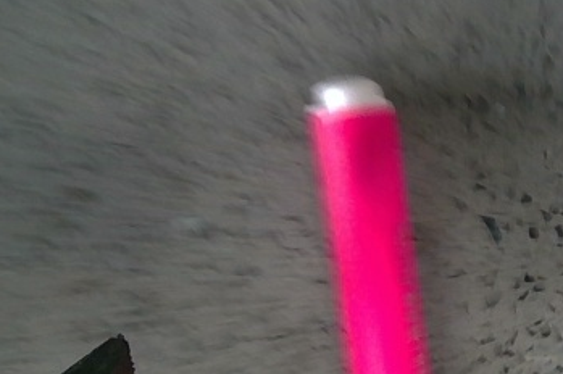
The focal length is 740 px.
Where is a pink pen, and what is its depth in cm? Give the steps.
Location: (355, 132)
Edge pixels: (345, 338), (423, 327)
Span in the image = sqrt((423 - 345)^2 + (338 - 327)^2) = 79 px
Real span: about 1.5 cm
Distance = focal length * real span / span in the image = 740 * 1.5 / 79 = 14.1 cm
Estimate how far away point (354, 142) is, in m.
0.133
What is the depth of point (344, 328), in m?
0.149
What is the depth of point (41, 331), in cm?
15.4
